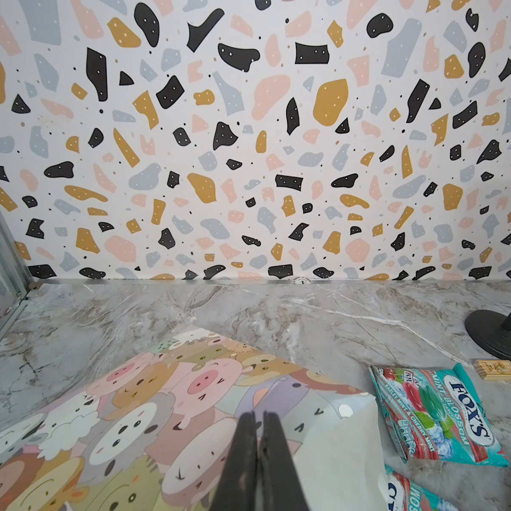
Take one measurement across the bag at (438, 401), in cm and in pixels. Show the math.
Physical size ≈ 12.5 cm
Opposite edges: (438, 369), (440, 460)
Size in the image = √((440 - 438)² + (460 - 369)²) = 91 px
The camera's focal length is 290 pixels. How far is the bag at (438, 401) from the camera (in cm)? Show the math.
Depth = focal length · physical size / size in the image = 290 · 12.5 / 91 = 39.8 cm
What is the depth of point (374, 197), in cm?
57.2
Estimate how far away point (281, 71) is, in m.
0.436
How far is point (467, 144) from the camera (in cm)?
52.9
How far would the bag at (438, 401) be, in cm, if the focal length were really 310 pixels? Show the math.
Depth = focal length · physical size / size in the image = 310 · 12.5 / 91 = 42.6 cm
